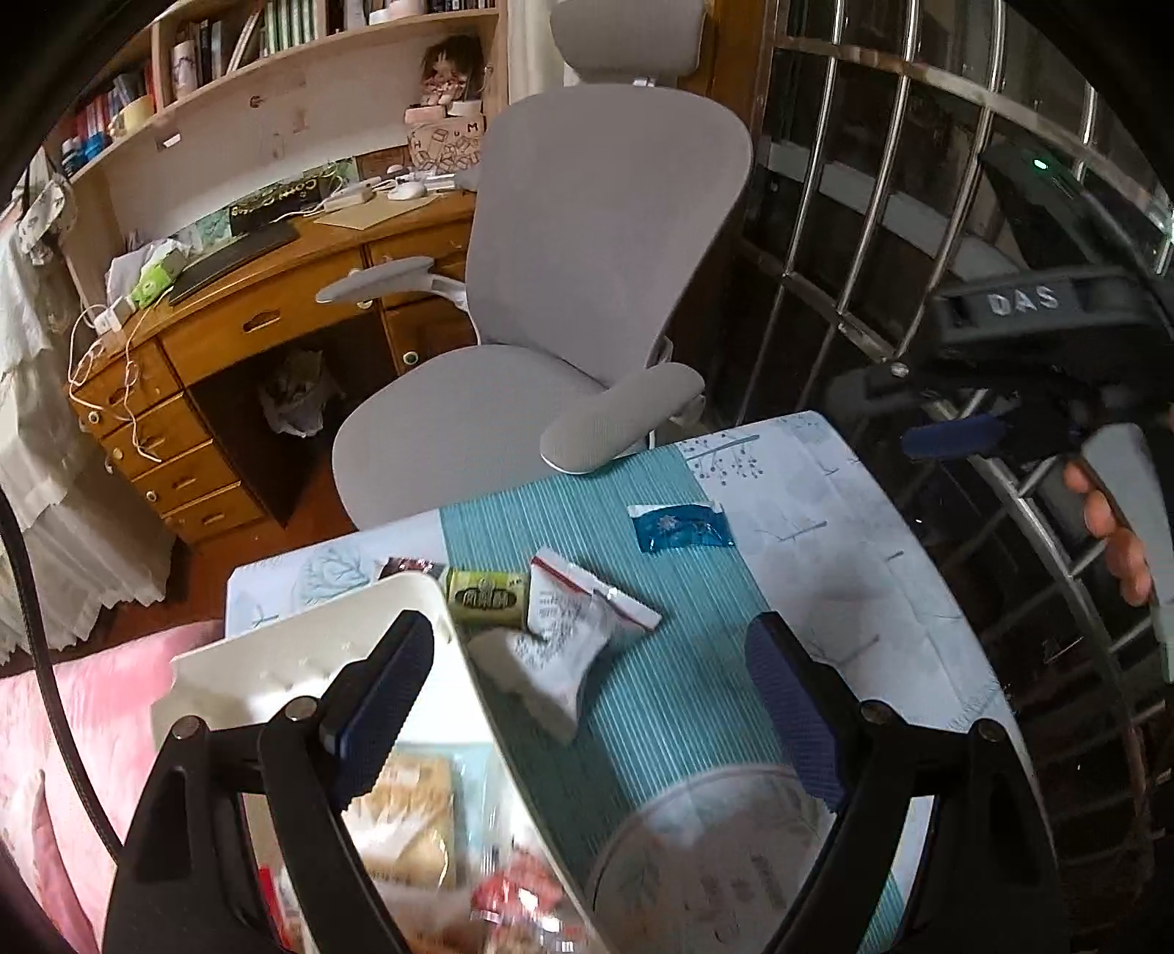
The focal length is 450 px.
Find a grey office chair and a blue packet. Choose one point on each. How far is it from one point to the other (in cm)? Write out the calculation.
Grey office chair: pixel (588, 309), depth ≈ 62.2 cm
Blue packet: pixel (683, 525), depth ≈ 35.8 cm
Difference in the image plane ≈ 30.7 cm
Depth difference = 62.2 − 35.8 = 26.4 cm
Total distance = √(difference in the image plane² + depth difference²) = √(30.7² + 26.4²) = 40.5 cm
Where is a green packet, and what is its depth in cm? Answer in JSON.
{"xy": [489, 591], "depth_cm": 31.7}
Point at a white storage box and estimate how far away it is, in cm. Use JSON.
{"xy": [309, 661], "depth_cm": 26.1}
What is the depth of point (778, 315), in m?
0.65
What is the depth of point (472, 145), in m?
0.87
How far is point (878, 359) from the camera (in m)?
0.49
